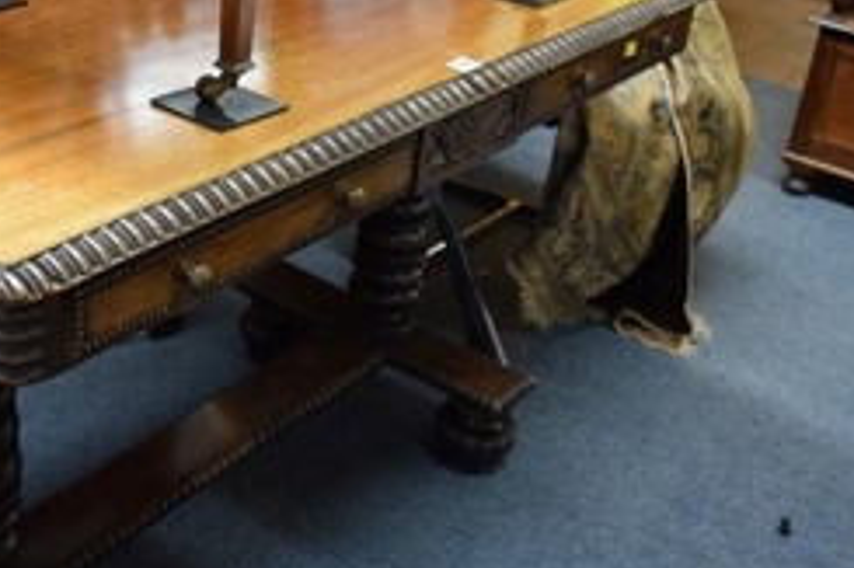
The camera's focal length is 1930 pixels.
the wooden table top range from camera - 2.3 m
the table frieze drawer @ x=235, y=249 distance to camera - 2.1 m
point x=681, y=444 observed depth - 3.2 m
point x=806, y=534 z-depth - 3.0 m
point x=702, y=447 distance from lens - 3.2 m
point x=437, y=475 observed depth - 3.1 m
